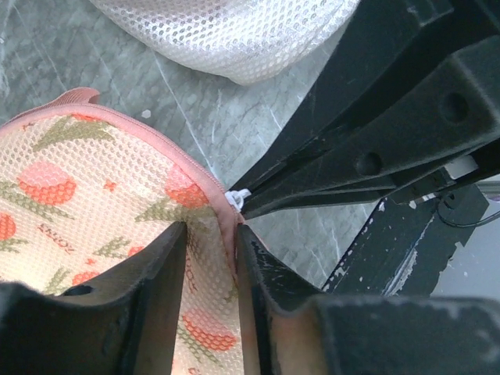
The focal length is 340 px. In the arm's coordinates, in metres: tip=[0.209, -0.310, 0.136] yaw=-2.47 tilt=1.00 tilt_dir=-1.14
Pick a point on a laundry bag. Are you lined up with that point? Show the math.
Laundry bag: at (66, 191)
Where the gripper would land if it went straight down: (211, 228)
Offset right in the picture ≈ -0.062 m
Offset up in the picture ≈ 0.016 m
Picture right, in the arm's axes = (cos(yaw), sin(yaw)) = (cos(-2.47), sin(-2.47)) = (-0.783, -0.622)
Picture up, in the arm's axes = (-sin(yaw), cos(yaw)) = (0.622, -0.783)
Move = offset right × picture right + offset up × picture up = -0.062 × (-0.783, -0.622) + 0.016 × (0.622, -0.783) = (0.058, 0.026) m
Target = tip + move = (0.209, -0.310) + (0.058, 0.026) = (0.267, -0.284) m
Distance to move = √(0.058² + 0.026²) = 0.064 m
Lined up (within 0.02 m)? 0.064 ≥ 0.02, so no
